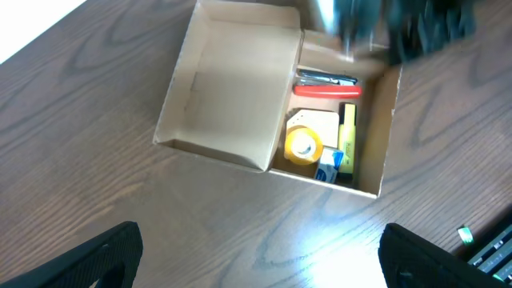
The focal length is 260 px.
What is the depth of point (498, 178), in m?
0.390
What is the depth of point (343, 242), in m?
0.394
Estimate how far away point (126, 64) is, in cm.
46.2
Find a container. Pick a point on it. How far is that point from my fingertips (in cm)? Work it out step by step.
Where the fingertips would meet: at (255, 236), depth ≈ 9.5 cm
Container: at (233, 89), depth ≈ 33.3 cm
Ahead = object depth − fingertip depth = 33.3 − 9.5 = 23.8 cm
Right of the fingertips ≈ -3.1 cm
Down from the fingertips ≈ -10.4 cm
Distance = √(ahead² + right² + down²) = √(23.8² + (-3.1)² + (-10.4)²) = 26.2 cm
